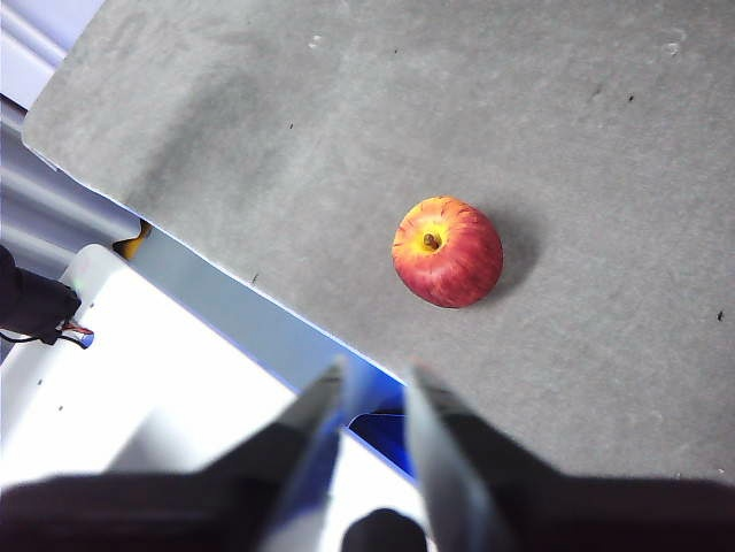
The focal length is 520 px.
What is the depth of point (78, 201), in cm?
149.4
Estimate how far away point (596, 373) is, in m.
0.317
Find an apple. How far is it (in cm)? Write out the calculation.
Location: (448, 250)
Edges: (399, 228), (497, 277)
Apparent size = sqrt((497 - 399)**2 + (277 - 228)**2) = 110 px
Actual size ~ 7.1 cm
Distance = focal length * actual size / apparent size = 520 * 7.1 / 110 = 33.6 cm
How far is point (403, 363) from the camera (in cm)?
37.3
